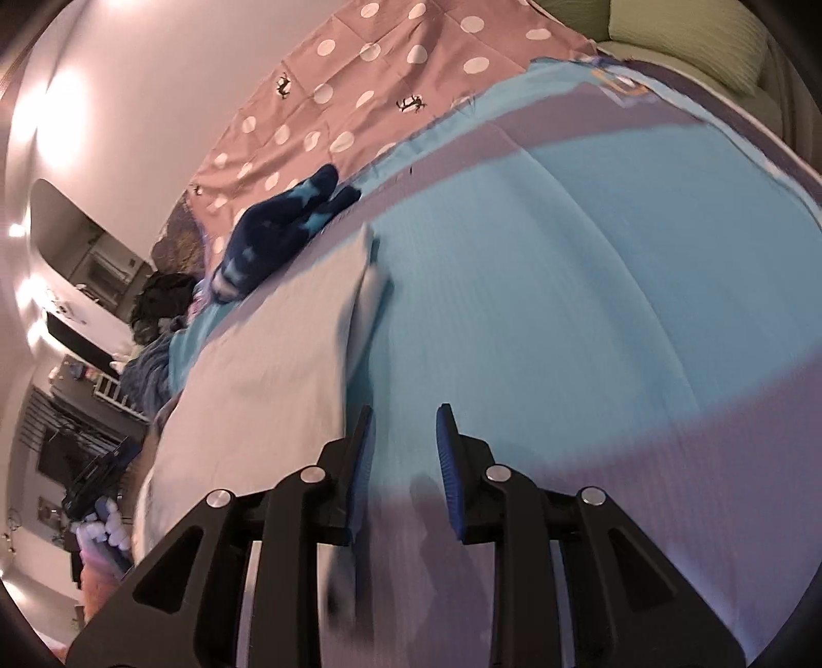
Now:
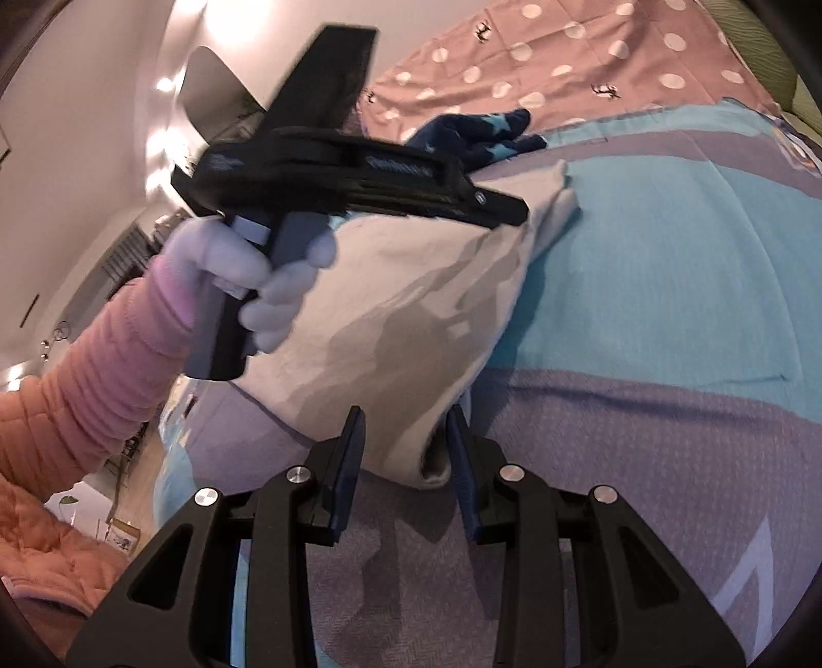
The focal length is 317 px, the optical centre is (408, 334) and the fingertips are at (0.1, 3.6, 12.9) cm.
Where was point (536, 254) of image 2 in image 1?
[354, 366]
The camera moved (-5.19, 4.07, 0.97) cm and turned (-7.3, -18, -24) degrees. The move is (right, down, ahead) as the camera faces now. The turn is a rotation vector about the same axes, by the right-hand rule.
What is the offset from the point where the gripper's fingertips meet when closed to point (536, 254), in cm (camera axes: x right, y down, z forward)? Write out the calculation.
In image 1: (354, 366)
Lens distortion: too large to triangulate
Depth by eye ≈ 18.6 cm
Right of the camera ≈ 8.2 cm
Down from the camera ≈ -5.1 cm
From the fingertips = (right, down, depth) - fingertips = (8.2, -5.1, 18.6) - (0.1, 3.6, 12.9) = (8.1, -8.7, 5.7) cm
Would closing now pinch that exact spot? no
